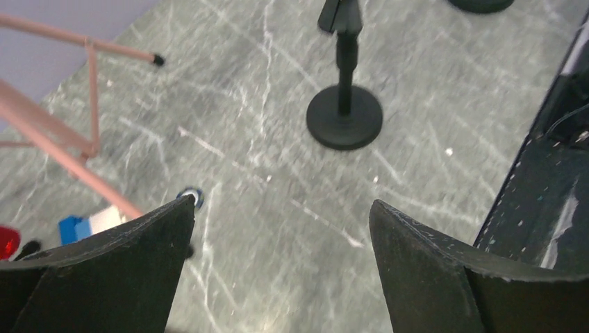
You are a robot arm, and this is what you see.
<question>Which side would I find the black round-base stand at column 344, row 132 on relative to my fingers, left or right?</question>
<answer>Right.</answer>
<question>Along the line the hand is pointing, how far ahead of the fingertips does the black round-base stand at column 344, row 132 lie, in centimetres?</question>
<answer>~21.9 centimetres.</answer>
